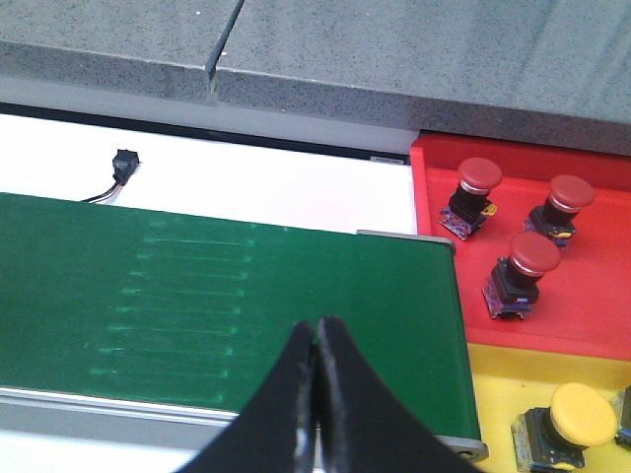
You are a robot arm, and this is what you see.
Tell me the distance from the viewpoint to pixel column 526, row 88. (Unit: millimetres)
500 mm from the camera.
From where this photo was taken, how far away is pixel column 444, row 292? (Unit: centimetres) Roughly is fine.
Pixel column 444, row 292 sits about 35 cm away.
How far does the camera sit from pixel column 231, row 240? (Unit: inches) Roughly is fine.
Approximately 14 in.
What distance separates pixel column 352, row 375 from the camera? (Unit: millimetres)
Its depth is about 85 mm.
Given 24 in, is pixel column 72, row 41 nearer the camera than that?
Yes.
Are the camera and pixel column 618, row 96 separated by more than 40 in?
No.
